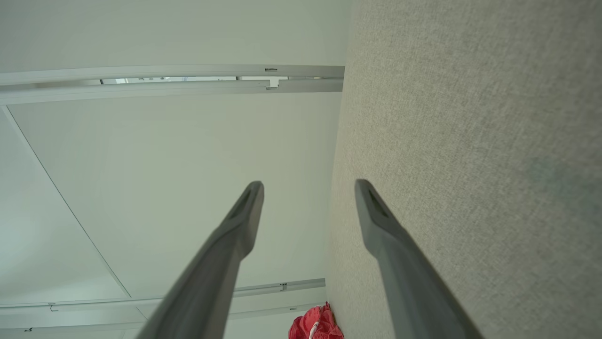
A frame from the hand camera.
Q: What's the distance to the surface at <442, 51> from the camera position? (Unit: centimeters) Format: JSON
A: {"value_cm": 15.1}
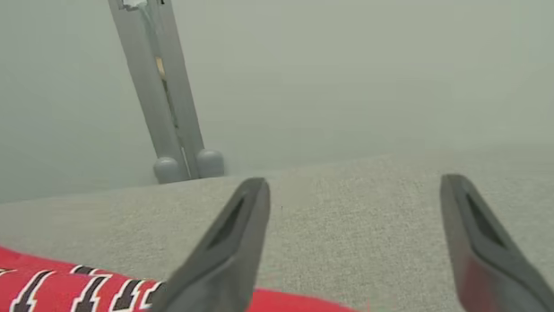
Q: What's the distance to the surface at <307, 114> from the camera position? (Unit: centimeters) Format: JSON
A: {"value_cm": 71.2}
